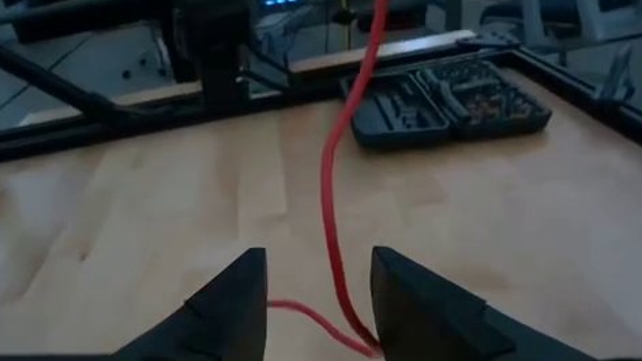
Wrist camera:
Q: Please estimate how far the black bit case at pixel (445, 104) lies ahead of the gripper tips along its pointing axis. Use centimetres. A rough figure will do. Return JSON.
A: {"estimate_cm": 35}
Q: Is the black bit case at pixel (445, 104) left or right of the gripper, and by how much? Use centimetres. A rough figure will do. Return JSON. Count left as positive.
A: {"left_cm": -16}
